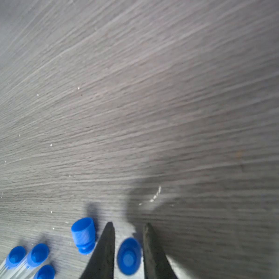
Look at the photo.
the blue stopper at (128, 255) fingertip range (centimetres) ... 1.3
